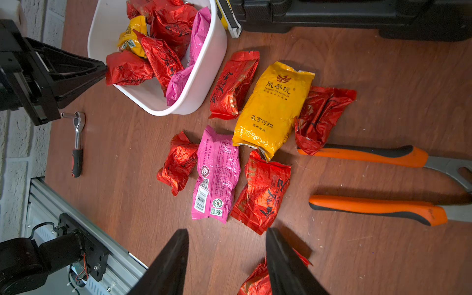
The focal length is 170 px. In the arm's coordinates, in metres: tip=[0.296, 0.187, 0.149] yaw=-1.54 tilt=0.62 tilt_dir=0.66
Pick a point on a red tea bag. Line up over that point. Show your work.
Red tea bag: pixel (256, 207)
Spot straight below the gripper: (265, 193)
Gap right in the image ≈ -0.012 m
Gap up in the image ≈ -0.019 m
Image right, in the arm's axes = (cos(yaw), sin(yaw)) = (cos(-1.54), sin(-1.54)) = (0.031, -1.000)
Image up, in the arm's axes = (-sin(yaw), cos(yaw)) = (1.000, 0.031)
Move = gap right × image right + gap up × image up = -0.012 × (0.031, -1.000) + (-0.019) × (1.000, 0.031) = (-0.019, 0.011) m
Goal = tip + move = (0.296, 0.187) + (-0.019, 0.011) = (0.277, 0.198) m
Length of the move = √((-0.019)² + 0.011²) = 0.022 m
Lined up already (within 0.02 m)? 0.022 ≥ 0.02, so no
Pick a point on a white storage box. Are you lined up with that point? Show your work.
White storage box: pixel (110, 22)
Spot straight below the gripper: (265, 193)
Gap right in the image ≈ -0.284 m
Gap up in the image ≈ 0.269 m
Image right, in the arm's axes = (cos(yaw), sin(yaw)) = (cos(-1.54), sin(-1.54)) = (0.031, -1.000)
Image up, in the arm's axes = (-sin(yaw), cos(yaw)) = (1.000, 0.031)
Move = gap right × image right + gap up × image up = -0.284 × (0.031, -1.000) + 0.269 × (1.000, 0.031) = (0.260, 0.292) m
Goal = tip + move = (0.296, 0.187) + (0.260, 0.292) = (0.556, 0.479) m
Length of the move = √(0.260² + 0.292²) = 0.391 m
Lined up (within 0.02 m)? 0.391 ≥ 0.02, so no
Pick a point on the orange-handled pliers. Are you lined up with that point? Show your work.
Orange-handled pliers: pixel (407, 156)
Spot straight below the gripper: (265, 193)
Gap right in the image ≈ 0.130 m
Gap up in the image ≈ 0.043 m
Image right, in the arm's axes = (cos(yaw), sin(yaw)) = (cos(-1.54), sin(-1.54)) = (0.031, -1.000)
Image up, in the arm's axes = (-sin(yaw), cos(yaw)) = (1.000, 0.031)
Move = gap right × image right + gap up × image up = 0.130 × (0.031, -1.000) + 0.043 × (1.000, 0.031) = (0.047, -0.129) m
Goal = tip + move = (0.296, 0.187) + (0.047, -0.129) = (0.343, 0.058) m
Length of the move = √(0.047² + (-0.129)²) = 0.137 m
Lined up (within 0.02 m)? 0.137 ≥ 0.02, so no
